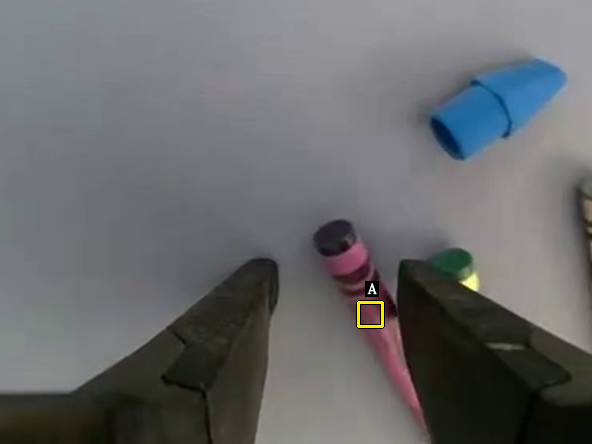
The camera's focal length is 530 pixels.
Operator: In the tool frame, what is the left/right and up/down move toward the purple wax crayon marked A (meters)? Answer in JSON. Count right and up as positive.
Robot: {"right_m": 0.008, "up_m": -0.003}
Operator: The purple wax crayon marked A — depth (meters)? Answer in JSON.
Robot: {"value_m": 0.107}
